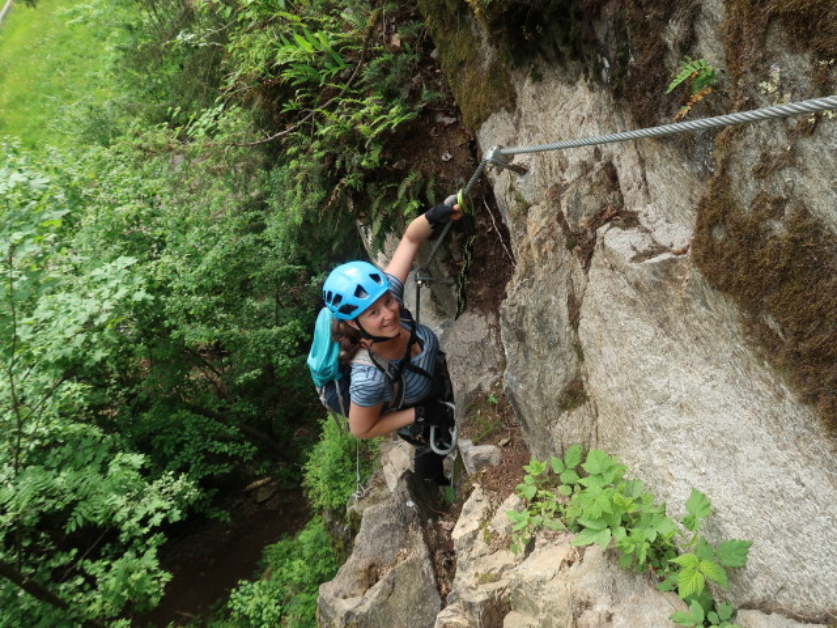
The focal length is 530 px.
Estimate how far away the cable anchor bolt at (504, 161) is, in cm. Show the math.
Edge pixels: (484, 156), (528, 170)
Physical size ≈ 39.6 cm
Size in the image = √((528 - 484)² + (170 - 156)²) = 46 px
Distance = focal length × physical size / size in the image = 530 × 39.6 / 46 = 456.3 cm
